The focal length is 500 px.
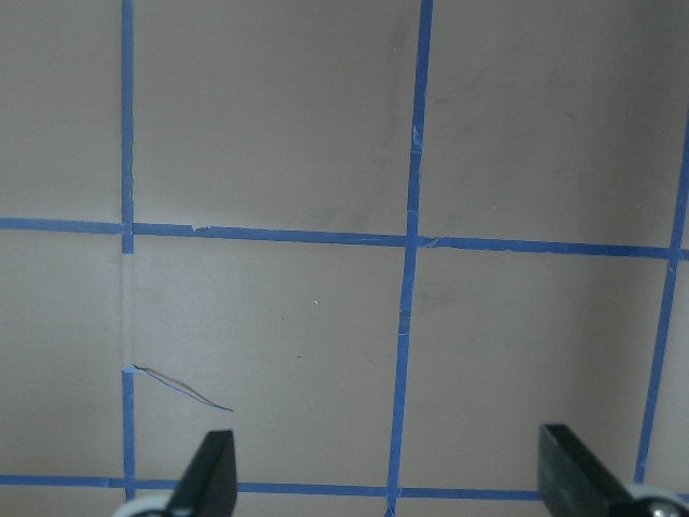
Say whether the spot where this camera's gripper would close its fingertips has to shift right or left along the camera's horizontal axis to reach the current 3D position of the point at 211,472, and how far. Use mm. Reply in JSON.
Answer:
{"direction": "left", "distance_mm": 44}

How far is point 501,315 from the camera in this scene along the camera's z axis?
452 mm

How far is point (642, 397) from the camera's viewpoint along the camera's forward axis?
46.9 cm

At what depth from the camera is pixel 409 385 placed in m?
0.46

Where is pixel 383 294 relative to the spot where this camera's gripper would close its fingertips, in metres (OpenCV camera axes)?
(0.021, -0.026, 0.286)

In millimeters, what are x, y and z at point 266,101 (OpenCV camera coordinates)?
(-67, -131, 417)

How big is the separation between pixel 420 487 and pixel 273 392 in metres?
0.17

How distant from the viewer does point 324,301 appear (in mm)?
445

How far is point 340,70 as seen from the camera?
415 mm

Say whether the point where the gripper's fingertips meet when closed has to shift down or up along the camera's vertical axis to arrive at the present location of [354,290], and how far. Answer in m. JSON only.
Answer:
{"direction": "up", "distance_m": 0.029}

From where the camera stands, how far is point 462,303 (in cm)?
44.9

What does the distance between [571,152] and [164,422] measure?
0.43 meters

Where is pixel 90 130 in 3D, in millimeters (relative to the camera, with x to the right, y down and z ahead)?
(-213, -106, 416)

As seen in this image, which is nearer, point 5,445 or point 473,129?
point 473,129

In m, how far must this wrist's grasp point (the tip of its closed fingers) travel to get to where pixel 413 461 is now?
0.34

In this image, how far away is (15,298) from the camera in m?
0.44

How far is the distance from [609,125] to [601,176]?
0.142 ft

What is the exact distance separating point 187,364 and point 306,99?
0.835ft

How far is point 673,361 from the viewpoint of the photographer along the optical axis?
0.47 m

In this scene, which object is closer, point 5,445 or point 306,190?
point 306,190

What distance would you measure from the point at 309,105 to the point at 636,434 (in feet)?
1.41

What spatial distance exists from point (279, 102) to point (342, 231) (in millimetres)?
120

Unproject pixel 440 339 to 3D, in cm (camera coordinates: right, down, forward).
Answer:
(8.5, 7.4, 45.4)

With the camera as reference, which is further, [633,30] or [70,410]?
[70,410]

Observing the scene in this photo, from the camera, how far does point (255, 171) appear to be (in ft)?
1.40
